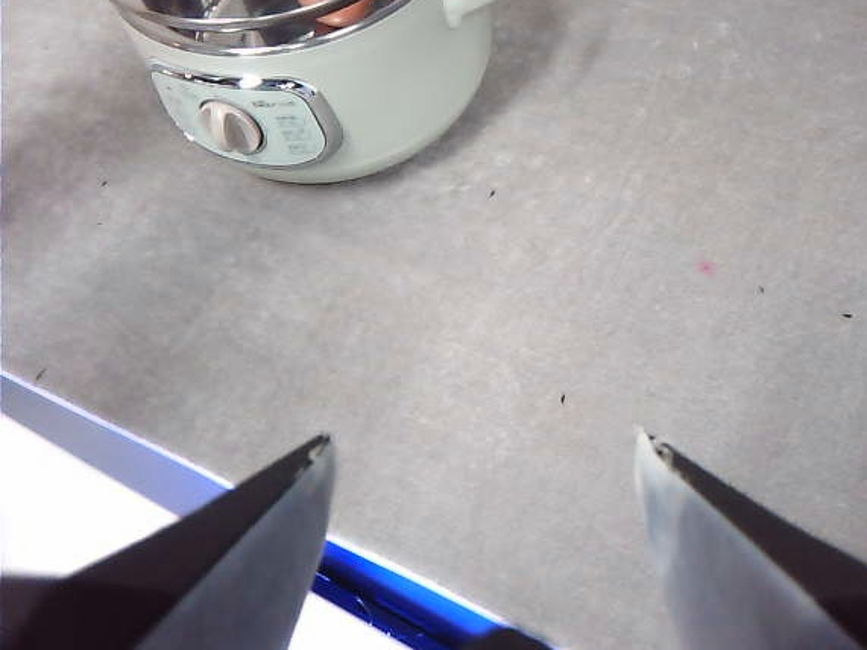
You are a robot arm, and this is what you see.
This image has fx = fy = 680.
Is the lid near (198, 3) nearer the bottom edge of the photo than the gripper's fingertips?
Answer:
no
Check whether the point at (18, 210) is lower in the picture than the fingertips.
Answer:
no
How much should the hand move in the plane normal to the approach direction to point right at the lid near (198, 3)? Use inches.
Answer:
7.8 inches left / 4.1 inches up
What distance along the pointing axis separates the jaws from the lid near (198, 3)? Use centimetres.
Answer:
38.8 centimetres
